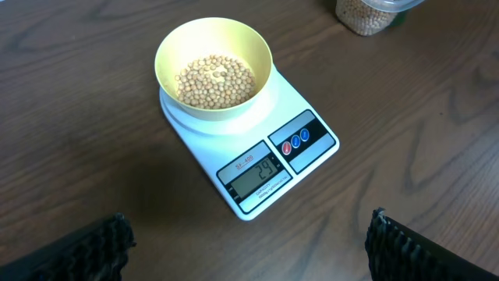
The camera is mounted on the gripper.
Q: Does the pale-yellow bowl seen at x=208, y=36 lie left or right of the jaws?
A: left
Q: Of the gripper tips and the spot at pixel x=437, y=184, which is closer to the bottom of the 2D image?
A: the gripper tips
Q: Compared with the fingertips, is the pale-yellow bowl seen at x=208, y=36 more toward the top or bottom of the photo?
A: top
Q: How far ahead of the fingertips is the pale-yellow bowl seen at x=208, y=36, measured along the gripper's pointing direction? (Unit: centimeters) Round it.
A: 24 centimeters
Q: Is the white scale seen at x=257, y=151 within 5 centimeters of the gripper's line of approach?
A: no
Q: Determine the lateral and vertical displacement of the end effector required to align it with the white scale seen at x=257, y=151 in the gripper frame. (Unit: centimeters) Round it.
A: right 1 centimeter; down 6 centimeters
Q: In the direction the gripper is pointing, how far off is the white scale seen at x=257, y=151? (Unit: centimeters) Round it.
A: 18 centimeters
